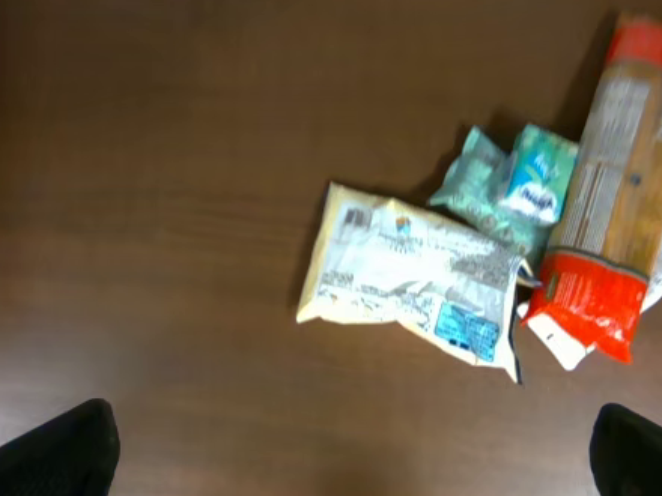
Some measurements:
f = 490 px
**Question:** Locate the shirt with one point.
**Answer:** I don't see any shirt in this image.

**Question:** Do you have the long red-ended packet in sight? Write 1 for yes and 0 for no.
**Answer:** 1

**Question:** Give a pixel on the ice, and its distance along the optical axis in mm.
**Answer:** The camera can't see the ice from here.

**Question:** Locate the teal sachet with one point.
**Answer:** (515, 172)

